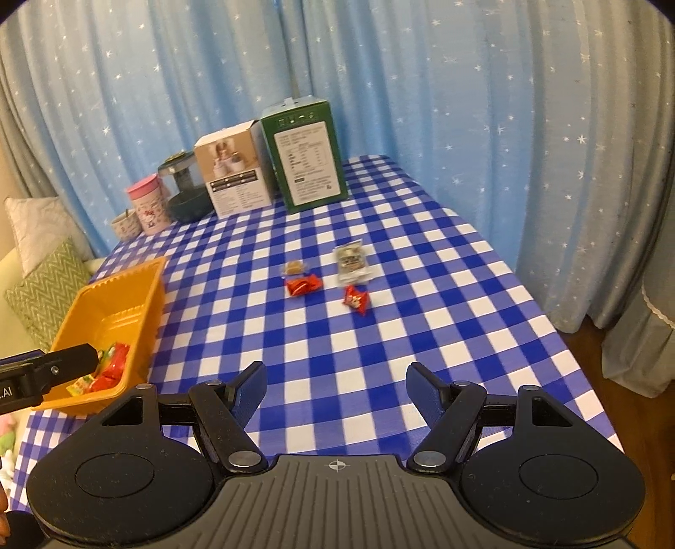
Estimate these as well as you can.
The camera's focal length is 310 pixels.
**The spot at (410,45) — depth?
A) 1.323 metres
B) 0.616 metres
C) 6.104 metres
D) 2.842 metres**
B

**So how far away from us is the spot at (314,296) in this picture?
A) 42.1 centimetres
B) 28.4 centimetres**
A

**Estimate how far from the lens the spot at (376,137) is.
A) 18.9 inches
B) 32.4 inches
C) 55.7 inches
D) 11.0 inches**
B

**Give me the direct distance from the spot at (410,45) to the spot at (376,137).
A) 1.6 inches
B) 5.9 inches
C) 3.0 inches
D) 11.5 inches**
D

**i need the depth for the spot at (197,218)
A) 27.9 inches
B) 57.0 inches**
A

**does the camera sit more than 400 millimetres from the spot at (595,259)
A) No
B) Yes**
B

